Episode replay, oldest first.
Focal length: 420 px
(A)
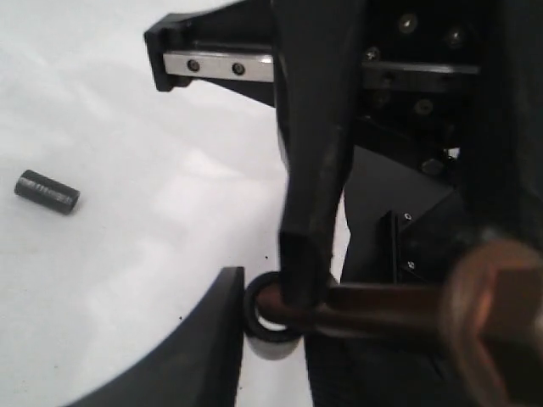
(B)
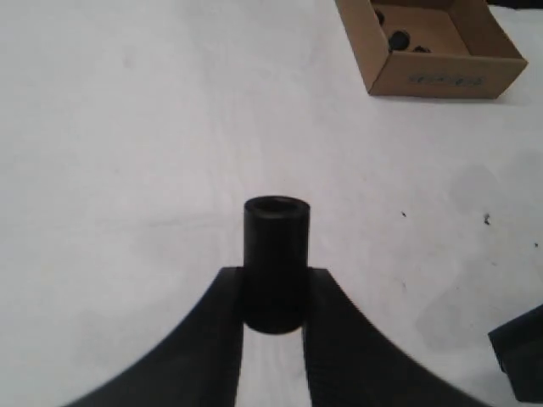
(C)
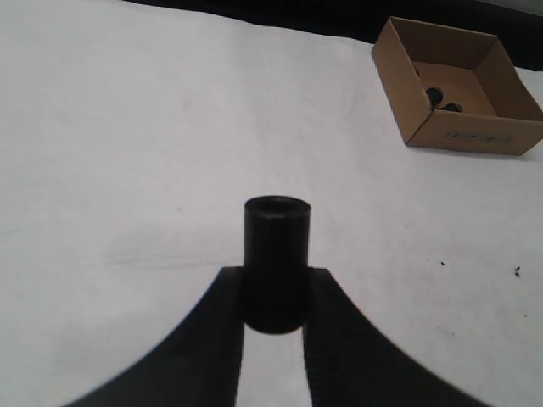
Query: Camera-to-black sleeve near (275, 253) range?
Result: 4.3 inches
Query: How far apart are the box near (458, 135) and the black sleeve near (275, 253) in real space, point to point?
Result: 14.4 inches
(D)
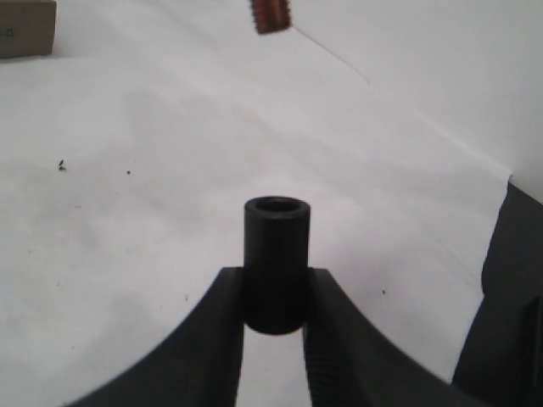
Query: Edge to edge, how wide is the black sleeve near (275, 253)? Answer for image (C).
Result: 0.7 inches
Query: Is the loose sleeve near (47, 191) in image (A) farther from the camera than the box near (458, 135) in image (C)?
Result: no
